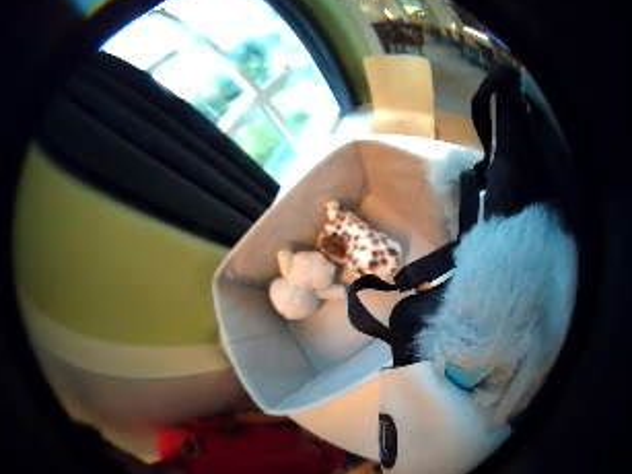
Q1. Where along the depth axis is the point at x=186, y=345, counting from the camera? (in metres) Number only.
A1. 0.331

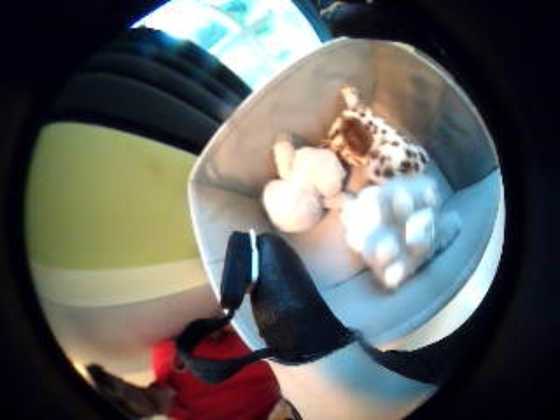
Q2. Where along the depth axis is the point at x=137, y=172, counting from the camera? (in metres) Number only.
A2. 0.251

